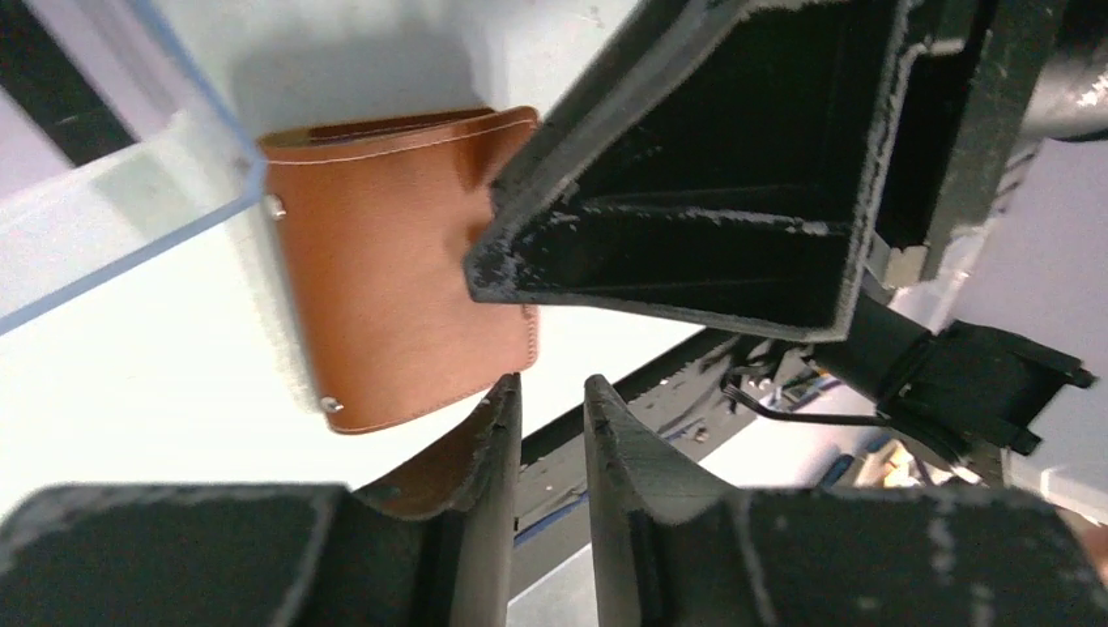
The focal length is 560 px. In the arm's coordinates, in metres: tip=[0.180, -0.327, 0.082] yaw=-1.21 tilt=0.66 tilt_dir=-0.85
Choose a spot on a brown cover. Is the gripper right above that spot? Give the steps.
Brown cover: pixel (379, 183)
Spot straight below the gripper: (430, 267)
Offset right in the picture ≈ -0.017 m
Offset up in the picture ≈ 0.043 m
Picture right, in the arm's axes = (cos(yaw), sin(yaw)) = (cos(-1.21), sin(-1.21)) = (0.353, -0.936)
Picture up, in the arm's axes = (-sin(yaw), cos(yaw)) = (0.936, 0.353)
Move = offset right × picture right + offset up × picture up = -0.017 × (0.353, -0.936) + 0.043 × (0.936, 0.353) = (0.034, 0.031) m
Target = tip + move = (0.180, -0.327) + (0.034, 0.031) = (0.214, -0.296) m
Length of the move = √(0.034² + 0.031²) = 0.046 m
Lined up (within 0.02 m)? 0.046 ≥ 0.02, so no
